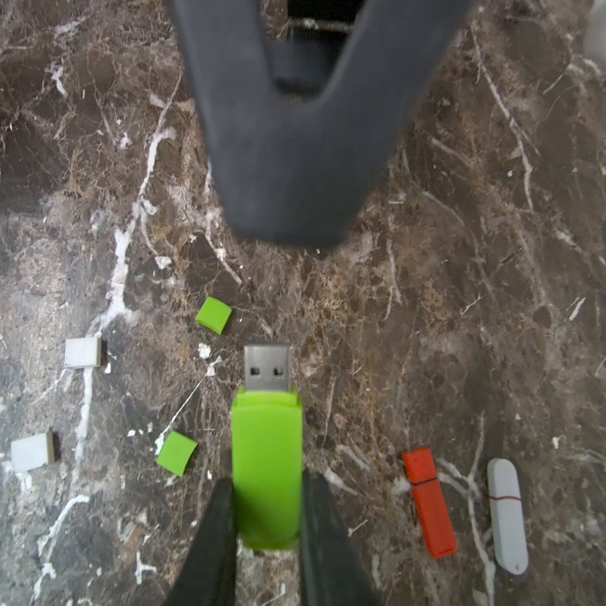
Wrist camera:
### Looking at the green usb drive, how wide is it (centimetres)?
1.8 centimetres.

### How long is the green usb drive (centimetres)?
5.2 centimetres.

